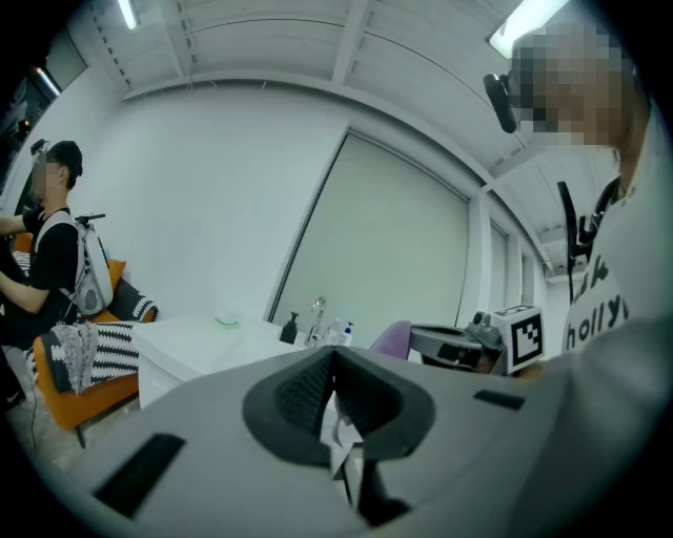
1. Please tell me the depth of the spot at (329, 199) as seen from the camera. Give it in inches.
43.3 in
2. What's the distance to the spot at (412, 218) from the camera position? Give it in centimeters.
124.7 cm
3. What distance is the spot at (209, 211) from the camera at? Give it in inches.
29.4 in
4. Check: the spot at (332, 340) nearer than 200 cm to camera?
Yes
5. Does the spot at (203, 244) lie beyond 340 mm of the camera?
Yes
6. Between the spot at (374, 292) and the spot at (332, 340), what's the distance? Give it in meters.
0.498 m
